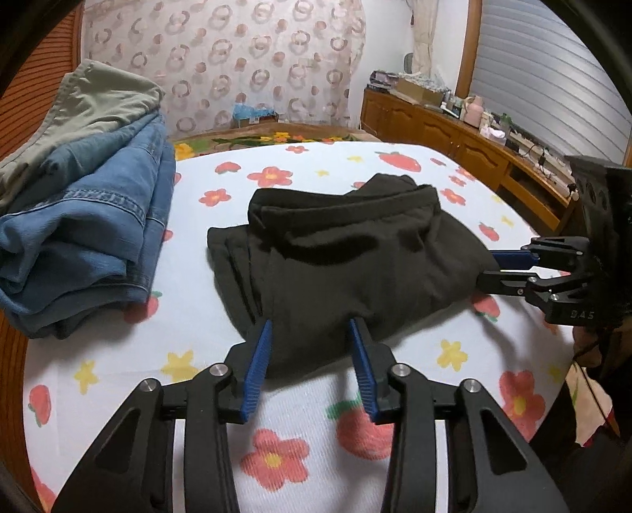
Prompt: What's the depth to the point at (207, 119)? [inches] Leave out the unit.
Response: 63.3

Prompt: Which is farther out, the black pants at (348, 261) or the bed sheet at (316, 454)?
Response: black pants

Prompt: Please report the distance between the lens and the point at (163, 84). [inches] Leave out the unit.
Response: 49.0

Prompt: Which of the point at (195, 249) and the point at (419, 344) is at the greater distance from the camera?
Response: point at (195, 249)

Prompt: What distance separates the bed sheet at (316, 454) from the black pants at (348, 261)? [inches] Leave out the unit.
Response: 4.4

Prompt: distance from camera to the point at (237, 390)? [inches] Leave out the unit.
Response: 2.8

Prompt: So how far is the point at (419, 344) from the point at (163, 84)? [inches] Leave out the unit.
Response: 86.4

